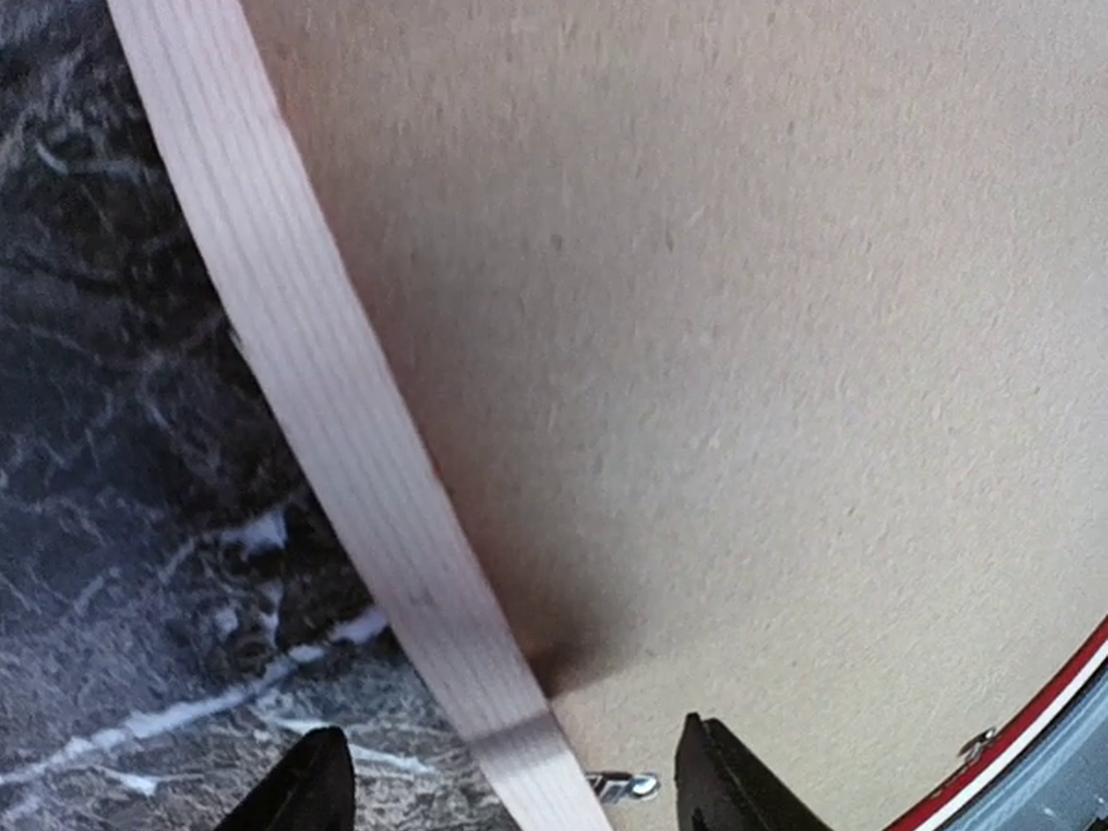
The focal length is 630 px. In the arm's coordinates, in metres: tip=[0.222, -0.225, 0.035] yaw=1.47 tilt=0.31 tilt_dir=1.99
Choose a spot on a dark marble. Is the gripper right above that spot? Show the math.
Dark marble: at (76, 532)
Where the gripper would land: (493, 703)
Offset right in the image: about -0.070 m
Offset up in the image: about 0.036 m
Image right, in the arm's axes = (cos(yaw), sin(yaw)) = (cos(1.47), sin(1.47)) = (0.101, 0.995)
Image up, in the arm's axes = (-sin(yaw), cos(yaw)) = (-0.995, 0.101)
Move = offset right * image right + offset up * image up = -0.070 * (0.101, 0.995) + 0.036 * (-0.995, 0.101) = (-0.043, -0.066) m
New position = tip + move = (0.222, -0.225) + (-0.043, -0.066) = (0.179, -0.291) m
Length of the move = sqrt((-0.043)^2 + (-0.066)^2) = 0.079 m
Lined up (within 0.02 m)? 0.079 >= 0.02, so no
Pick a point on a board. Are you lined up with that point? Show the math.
Board: at (758, 344)
Where the gripper would land: (493, 703)
Offset right in the image: about 0.047 m
Offset up in the image: about 0.061 m
Image right, in the arm's axes = (cos(yaw), sin(yaw)) = (cos(1.47), sin(1.47)) = (0.101, 0.995)
Image up, in the arm's axes = (-sin(yaw), cos(yaw)) = (-0.995, 0.101)
Move = offset right * image right + offset up * image up = 0.047 * (0.101, 0.995) + 0.061 * (-0.995, 0.101) = (-0.056, 0.053) m
New position = tip + move = (0.222, -0.225) + (-0.056, 0.053) = (0.166, -0.172) m
Length of the move = sqrt((-0.056)^2 + 0.053^2) = 0.077 m
Lined up (within 0.02 m)? 0.077 >= 0.02, so no
